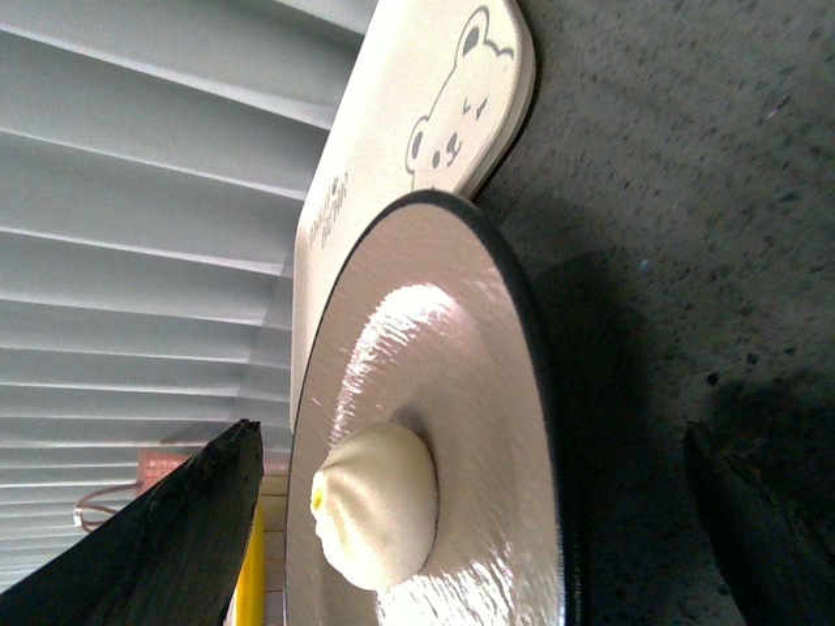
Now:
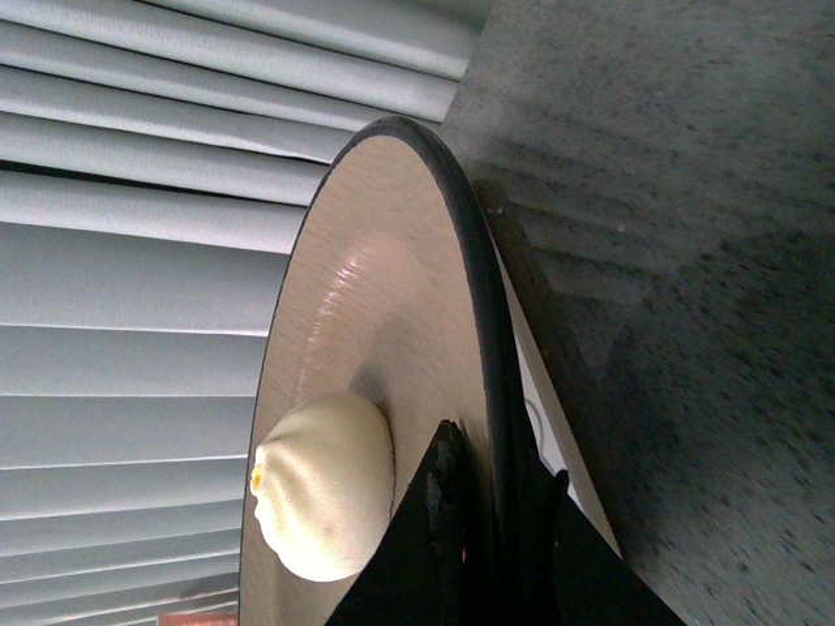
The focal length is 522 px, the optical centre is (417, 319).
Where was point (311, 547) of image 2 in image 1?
moved
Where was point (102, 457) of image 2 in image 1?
[95, 234]
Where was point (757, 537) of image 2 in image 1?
out of view
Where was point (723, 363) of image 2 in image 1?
out of view
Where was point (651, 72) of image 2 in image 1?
out of view
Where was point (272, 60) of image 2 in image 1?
out of view
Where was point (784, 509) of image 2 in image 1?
out of view
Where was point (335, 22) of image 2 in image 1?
out of view
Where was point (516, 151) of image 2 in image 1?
out of view
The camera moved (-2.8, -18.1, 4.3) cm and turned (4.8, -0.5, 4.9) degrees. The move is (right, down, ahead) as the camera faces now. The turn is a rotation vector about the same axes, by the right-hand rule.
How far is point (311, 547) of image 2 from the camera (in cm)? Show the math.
In image 1: it moved, so can't triangulate
Estimated depth ≈ 14.6 cm
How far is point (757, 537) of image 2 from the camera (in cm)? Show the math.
In image 1: out of view, so can't triangulate
Estimated depth ≈ 14.0 cm
